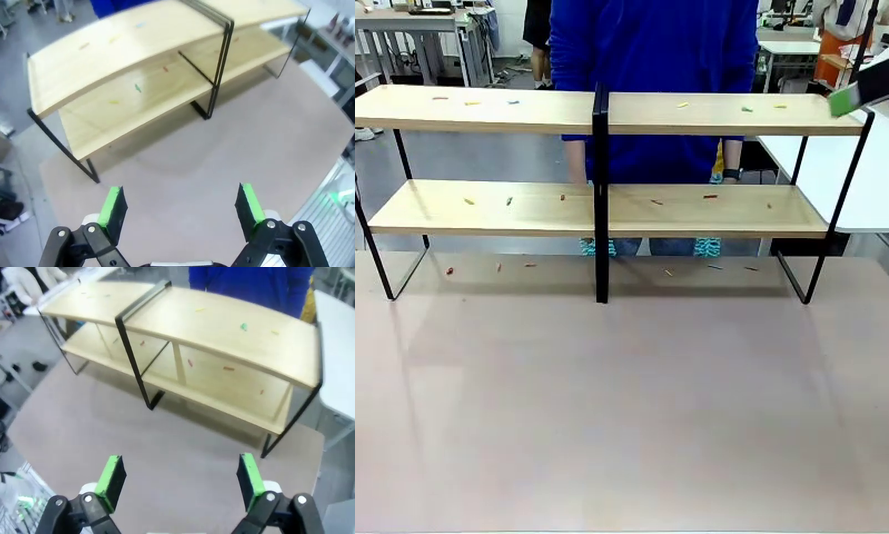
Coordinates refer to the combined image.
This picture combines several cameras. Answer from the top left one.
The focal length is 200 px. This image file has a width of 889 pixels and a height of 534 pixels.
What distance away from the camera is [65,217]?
506 mm

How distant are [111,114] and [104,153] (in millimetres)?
175

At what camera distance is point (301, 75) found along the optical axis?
80.9cm

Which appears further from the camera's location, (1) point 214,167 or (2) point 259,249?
(1) point 214,167

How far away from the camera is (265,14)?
426mm

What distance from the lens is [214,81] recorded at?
54.5cm

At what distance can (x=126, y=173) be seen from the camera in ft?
1.914

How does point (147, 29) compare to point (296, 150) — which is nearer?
point (147, 29)

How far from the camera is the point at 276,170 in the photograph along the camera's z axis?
0.599m

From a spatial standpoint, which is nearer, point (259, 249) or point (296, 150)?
point (259, 249)

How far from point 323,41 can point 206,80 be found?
118.68 inches

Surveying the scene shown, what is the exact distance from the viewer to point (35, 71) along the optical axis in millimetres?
318

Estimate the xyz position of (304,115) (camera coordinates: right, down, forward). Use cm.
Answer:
(51.3, -8.3, 70.2)

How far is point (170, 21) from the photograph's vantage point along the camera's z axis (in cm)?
38.5

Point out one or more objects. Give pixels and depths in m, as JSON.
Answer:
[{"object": "shelves", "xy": [111, 61], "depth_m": 0.319}]

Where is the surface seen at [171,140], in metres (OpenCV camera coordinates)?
(-0.020, 0.014, 0.637)

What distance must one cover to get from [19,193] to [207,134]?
1627 mm

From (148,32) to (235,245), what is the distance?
57.2 centimetres
